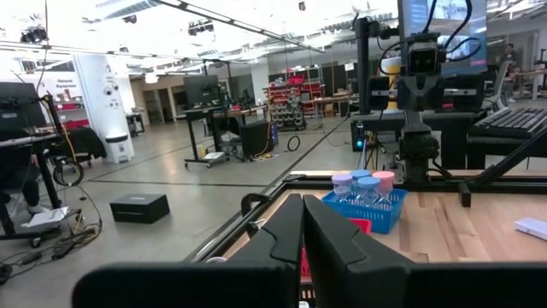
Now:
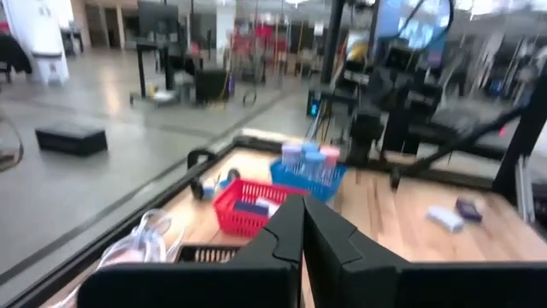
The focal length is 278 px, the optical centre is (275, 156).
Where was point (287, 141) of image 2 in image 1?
[337, 173]
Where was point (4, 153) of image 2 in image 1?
[87, 228]
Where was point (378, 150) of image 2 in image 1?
[437, 167]
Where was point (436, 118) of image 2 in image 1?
[496, 120]
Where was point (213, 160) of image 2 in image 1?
[266, 203]
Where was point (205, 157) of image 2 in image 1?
[258, 202]
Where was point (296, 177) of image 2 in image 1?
[352, 207]
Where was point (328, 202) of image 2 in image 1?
[393, 228]
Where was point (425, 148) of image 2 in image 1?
[493, 160]
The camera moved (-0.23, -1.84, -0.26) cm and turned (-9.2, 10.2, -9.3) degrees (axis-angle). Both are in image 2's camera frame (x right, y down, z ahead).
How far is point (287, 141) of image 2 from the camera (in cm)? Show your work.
Same point in image 1: (337, 173)
Lens distortion: small
Corrected for the turn = (337, 173) rotated by (9.2, -10.2, 9.3) degrees = (287, 134)
Shift in y = 134 − 141 = -7 px, too small to triangulate
Depth ≈ 86.7 cm
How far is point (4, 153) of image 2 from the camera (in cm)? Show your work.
Same point in image 1: (87, 228)
Lens distortion: small
Corrected for the turn = (87, 228) rotated by (9.2, -10.2, 9.3) degrees = (2, 150)
Shift in y = 150 − 153 = -3 px, too small to triangulate
Depth ≈ 218.6 cm
